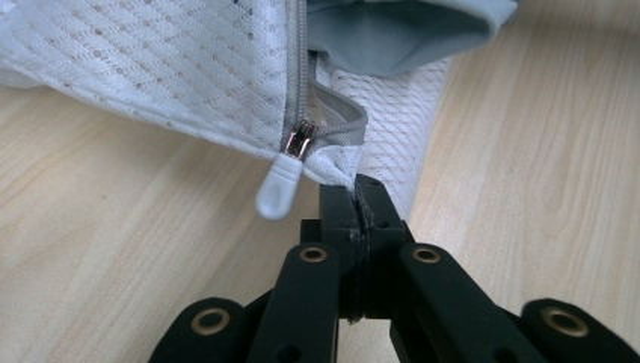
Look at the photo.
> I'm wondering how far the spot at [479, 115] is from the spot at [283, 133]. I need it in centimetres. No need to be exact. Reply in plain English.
Best guess: 13 cm.
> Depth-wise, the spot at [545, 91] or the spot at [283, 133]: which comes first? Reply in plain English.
The nearer one is the spot at [283, 133].
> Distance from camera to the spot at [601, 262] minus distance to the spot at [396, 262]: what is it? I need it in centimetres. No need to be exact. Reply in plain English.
by 8 cm
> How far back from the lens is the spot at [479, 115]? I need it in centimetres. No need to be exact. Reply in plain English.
About 17 cm.
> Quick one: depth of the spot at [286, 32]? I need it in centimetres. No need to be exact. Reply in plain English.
Roughly 8 cm from the viewpoint.
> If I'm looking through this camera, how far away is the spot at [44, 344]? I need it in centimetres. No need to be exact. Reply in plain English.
I'd estimate 10 cm.
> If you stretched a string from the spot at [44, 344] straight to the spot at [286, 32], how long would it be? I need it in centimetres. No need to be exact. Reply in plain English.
Around 12 cm.
